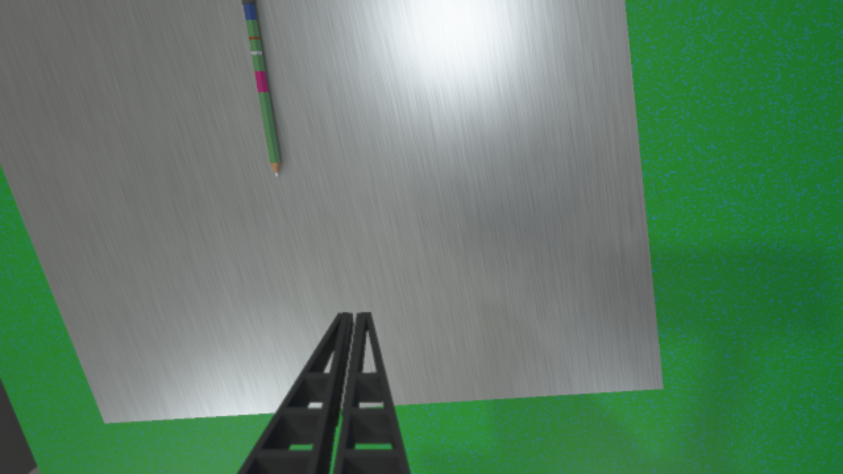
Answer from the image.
Tool tip moves 10 cm along its heading. Still short of the point at (781,133) afterwards? (yes/no) -> yes
Tool tip moves 40 cm along its heading. Still short of the pencil at (261,83) afterwards? (yes/no) -> no
Tool tip moves 6 cm along its heading. Still short of the point at (341,236) afterwards? (yes/no) -> yes
Tool tip moves 8 cm along its heading. Still short of the point at (646,266) afterwards? (yes/no) -> yes
